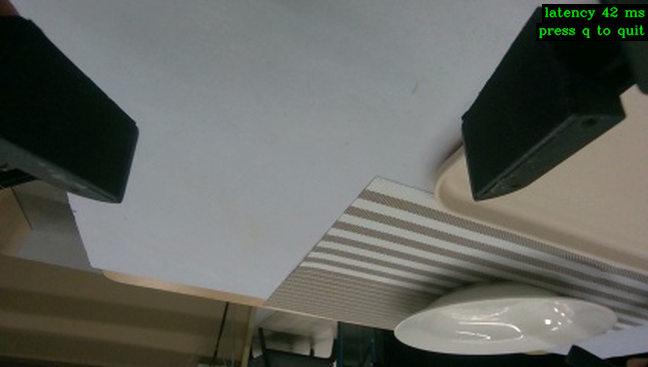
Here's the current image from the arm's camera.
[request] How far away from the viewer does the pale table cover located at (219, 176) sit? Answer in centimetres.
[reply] The pale table cover located at (219, 176) sits 22.4 centimeters from the camera.
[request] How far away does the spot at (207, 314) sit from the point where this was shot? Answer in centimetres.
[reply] The spot at (207, 314) lies at roughly 141.5 centimeters from the camera.
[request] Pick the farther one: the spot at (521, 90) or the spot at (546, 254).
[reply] Between the spot at (521, 90) and the spot at (546, 254), the more distant from the lens is the spot at (546, 254).
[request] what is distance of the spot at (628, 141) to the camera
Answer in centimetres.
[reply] Looking through the camera, the spot at (628, 141) is about 17.9 centimeters away.
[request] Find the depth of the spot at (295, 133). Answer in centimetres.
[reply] The camera sees the spot at (295, 133) at a depth of 19.0 centimeters.
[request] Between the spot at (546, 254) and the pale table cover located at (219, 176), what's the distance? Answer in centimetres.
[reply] The direct distance between the spot at (546, 254) and the pale table cover located at (219, 176) works out to 28.2 centimeters.
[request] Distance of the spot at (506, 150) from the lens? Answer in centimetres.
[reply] The camera is separated from the spot at (506, 150) by 7.0 centimeters.
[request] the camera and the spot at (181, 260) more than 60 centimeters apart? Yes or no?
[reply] No
